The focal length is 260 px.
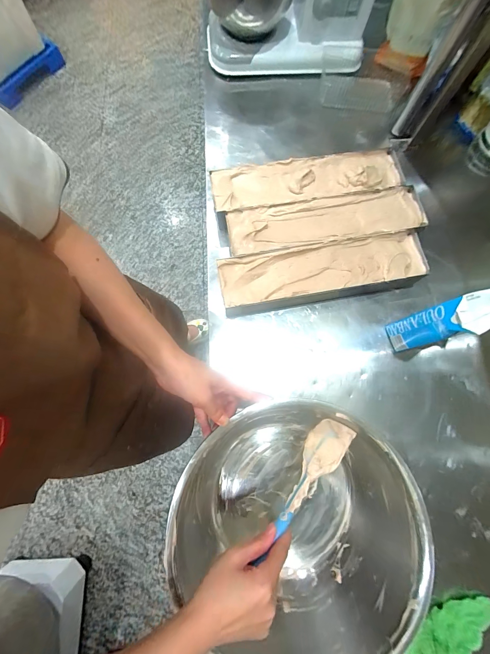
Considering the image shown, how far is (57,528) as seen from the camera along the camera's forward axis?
1139mm

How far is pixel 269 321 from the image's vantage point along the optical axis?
0.552m

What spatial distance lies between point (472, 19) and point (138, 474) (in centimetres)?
166.6

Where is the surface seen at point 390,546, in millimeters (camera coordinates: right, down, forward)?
(215, 324, 392)

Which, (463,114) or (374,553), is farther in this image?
(463,114)

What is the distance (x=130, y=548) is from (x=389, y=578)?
117.4 centimetres

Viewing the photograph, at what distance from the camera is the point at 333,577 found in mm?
427

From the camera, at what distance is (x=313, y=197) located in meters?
0.547

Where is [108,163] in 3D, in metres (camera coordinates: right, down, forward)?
(-0.830, -0.992, 1.613)

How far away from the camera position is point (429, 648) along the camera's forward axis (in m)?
0.404

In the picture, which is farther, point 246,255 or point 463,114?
point 463,114

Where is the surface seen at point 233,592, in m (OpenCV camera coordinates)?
(-0.012, 0.279, 0.279)

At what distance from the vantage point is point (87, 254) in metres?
0.306

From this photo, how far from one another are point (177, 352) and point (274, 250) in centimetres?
29.5

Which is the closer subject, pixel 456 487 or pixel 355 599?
pixel 355 599

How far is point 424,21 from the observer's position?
66.0 centimetres

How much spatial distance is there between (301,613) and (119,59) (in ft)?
9.455

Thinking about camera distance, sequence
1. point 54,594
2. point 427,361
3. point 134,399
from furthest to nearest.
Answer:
point 54,594
point 427,361
point 134,399

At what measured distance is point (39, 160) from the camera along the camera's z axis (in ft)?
0.806

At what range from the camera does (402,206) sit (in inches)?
22.07

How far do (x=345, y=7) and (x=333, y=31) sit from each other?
0.067m

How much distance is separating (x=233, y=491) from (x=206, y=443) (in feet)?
0.589

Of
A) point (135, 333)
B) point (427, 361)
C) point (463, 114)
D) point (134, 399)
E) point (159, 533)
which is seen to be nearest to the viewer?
point (135, 333)
